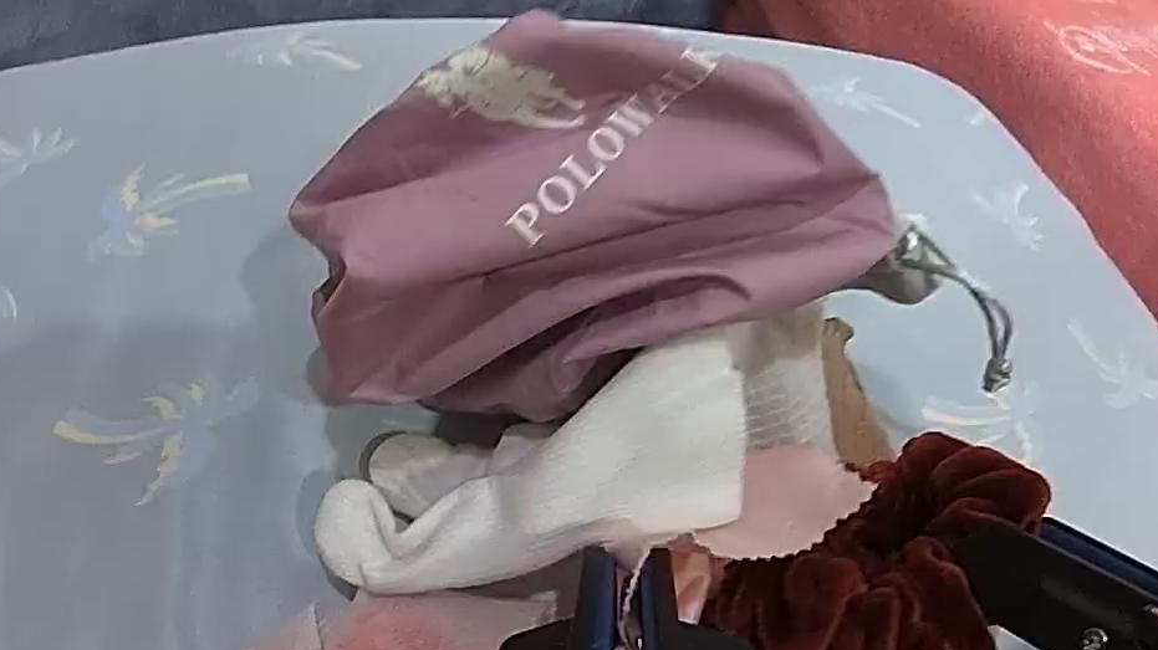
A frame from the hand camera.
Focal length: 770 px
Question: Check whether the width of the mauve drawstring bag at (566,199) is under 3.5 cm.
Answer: no

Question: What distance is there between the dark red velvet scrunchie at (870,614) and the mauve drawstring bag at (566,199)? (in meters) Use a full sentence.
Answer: Going straight from the dark red velvet scrunchie at (870,614) to the mauve drawstring bag at (566,199) covers 0.092 m.

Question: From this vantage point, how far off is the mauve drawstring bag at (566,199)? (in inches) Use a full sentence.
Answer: In camera coordinates, the mauve drawstring bag at (566,199) has a depth of 4.9 in.

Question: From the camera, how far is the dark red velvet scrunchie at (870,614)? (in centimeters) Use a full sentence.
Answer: From the lens, the dark red velvet scrunchie at (870,614) is about 13.3 cm away.

